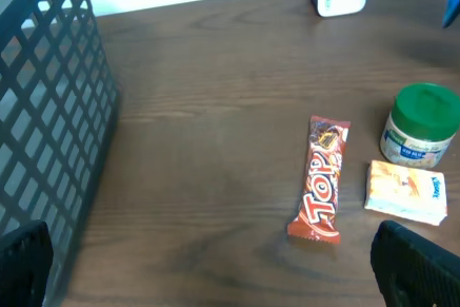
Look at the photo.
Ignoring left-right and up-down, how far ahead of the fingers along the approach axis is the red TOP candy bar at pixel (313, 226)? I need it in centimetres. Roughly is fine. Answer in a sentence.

Depth-wise, along the approach, the red TOP candy bar at pixel (313, 226) lies in front of the fingers by 20 cm.

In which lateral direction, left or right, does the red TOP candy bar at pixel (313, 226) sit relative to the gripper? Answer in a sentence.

Aligning the TCP with the red TOP candy bar at pixel (313, 226) requires a shift to the right.

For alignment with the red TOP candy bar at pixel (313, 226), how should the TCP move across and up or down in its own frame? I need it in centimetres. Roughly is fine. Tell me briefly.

Go 11 cm right and 19 cm down.

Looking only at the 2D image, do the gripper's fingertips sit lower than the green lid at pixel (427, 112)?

Yes.

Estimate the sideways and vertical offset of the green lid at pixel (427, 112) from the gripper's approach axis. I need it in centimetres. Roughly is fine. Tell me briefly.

It's 23 cm right and 8 cm down.

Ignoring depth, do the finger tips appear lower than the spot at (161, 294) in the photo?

No.

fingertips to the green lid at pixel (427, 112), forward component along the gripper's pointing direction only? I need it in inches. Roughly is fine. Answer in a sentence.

The approach depth from the fingertips to the green lid at pixel (427, 112) is about 10 in.

